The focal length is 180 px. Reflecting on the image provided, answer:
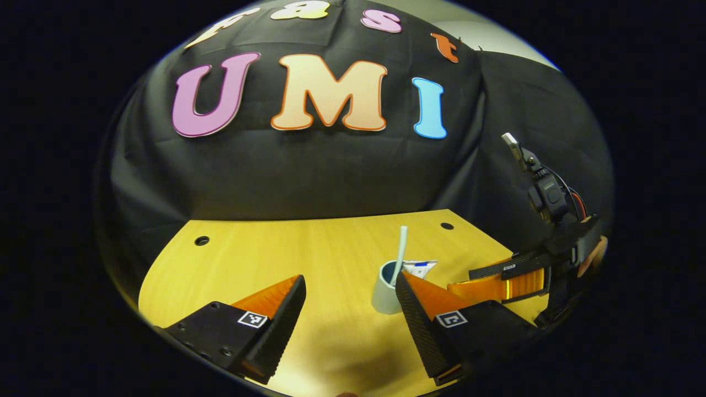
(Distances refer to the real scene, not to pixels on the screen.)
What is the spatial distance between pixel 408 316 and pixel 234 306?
0.388 feet

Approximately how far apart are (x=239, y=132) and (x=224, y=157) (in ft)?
0.36

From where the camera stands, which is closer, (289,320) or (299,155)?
(289,320)

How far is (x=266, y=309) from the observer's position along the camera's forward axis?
0.259 ft

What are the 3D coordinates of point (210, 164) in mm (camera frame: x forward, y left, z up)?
(439, 478, 143)

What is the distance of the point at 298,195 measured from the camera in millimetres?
622

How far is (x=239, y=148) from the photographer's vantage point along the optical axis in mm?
458

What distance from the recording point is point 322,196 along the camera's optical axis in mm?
647

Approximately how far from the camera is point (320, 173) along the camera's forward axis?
60.3 centimetres

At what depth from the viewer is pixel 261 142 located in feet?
1.56

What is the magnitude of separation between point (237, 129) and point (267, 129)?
10.2 centimetres

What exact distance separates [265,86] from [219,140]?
0.24 metres

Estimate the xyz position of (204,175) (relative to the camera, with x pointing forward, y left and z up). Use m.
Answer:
(0.446, 0.510, 0.104)

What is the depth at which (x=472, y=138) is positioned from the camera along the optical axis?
2.122ft

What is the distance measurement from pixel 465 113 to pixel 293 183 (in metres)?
0.82

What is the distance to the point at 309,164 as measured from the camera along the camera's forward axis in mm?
573

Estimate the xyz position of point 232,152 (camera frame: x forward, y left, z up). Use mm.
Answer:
(454, 387, 180)

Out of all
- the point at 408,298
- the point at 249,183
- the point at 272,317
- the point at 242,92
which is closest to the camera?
the point at 272,317

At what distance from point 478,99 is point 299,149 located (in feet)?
2.84

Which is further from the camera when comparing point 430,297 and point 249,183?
point 249,183

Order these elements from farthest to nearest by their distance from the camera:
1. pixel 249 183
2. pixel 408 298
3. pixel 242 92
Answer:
pixel 249 183, pixel 242 92, pixel 408 298

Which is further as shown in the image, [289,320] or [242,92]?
[242,92]

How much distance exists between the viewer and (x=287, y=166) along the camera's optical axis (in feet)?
1.82
